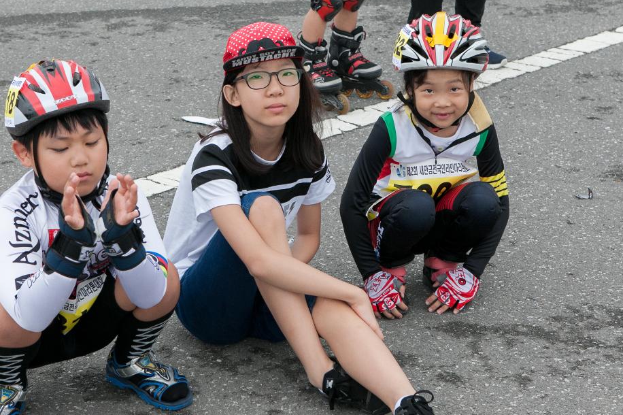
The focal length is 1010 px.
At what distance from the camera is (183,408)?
2.99 metres

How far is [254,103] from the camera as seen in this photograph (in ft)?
10.2

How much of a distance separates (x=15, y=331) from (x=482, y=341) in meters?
1.58

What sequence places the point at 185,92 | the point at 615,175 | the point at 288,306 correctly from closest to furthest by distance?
1. the point at 288,306
2. the point at 615,175
3. the point at 185,92

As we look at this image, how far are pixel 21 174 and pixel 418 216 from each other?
7.06ft

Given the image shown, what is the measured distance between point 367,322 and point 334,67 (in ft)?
10.1

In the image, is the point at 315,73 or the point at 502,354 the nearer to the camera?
the point at 502,354

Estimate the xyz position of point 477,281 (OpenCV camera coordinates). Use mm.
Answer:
(598, 268, 3638)

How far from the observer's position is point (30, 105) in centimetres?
263

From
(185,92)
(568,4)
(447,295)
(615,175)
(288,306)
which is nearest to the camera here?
(288,306)

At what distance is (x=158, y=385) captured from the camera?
9.76ft

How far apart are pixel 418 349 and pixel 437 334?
0.13 m

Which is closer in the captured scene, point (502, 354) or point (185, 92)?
point (502, 354)

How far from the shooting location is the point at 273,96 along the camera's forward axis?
3.11 meters

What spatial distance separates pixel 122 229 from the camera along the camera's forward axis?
249 centimetres

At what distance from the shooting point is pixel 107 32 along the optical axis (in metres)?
6.93

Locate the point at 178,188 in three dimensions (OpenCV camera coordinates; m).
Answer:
(-0.43, -0.06, 3.24)

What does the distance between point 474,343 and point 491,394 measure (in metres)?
0.33

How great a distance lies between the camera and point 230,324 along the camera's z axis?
127 inches

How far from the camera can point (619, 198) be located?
4.55 metres

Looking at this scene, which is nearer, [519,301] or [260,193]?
[260,193]

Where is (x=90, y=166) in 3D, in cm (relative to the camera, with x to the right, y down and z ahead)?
(-60, -11, 269)

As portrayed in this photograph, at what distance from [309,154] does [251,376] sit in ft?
2.42
